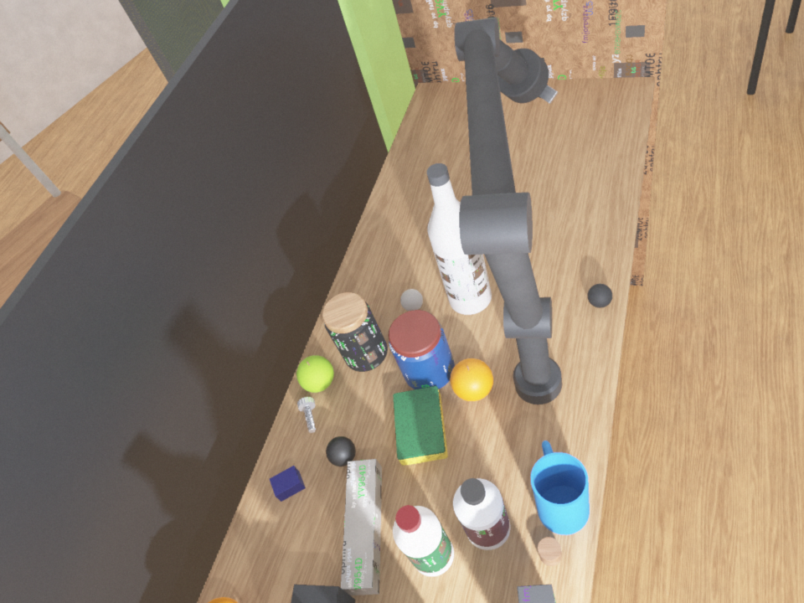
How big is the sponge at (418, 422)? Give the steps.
Actual size ≈ 11.6 cm
Edges: (414, 389), (423, 461)
Size in pixels = sqrt((423 - 414)^2 + (461 - 389)^2) = 73 px
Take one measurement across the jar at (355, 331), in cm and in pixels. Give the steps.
Actual size ≈ 7.3 cm
Edges: (334, 342), (375, 321)
Size in pixels = sqrt((375 - 334)^2 + (342 - 321)^2) = 46 px
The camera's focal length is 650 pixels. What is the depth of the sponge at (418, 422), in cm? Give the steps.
Depth = focal length * actual size / size in pixels = 650 * 11.6 / 73 = 103.3 cm
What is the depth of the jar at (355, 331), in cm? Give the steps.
Depth = focal length * actual size / size in pixels = 650 * 7.3 / 46 = 103.2 cm
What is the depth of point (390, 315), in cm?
117.2
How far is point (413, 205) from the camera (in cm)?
132.5
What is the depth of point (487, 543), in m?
0.870
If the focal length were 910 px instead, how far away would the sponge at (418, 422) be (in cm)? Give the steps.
Depth = focal length * actual size / size in pixels = 910 * 11.6 / 73 = 144.6 cm
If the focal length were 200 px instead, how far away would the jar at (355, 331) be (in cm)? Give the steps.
Depth = focal length * actual size / size in pixels = 200 * 7.3 / 46 = 31.7 cm
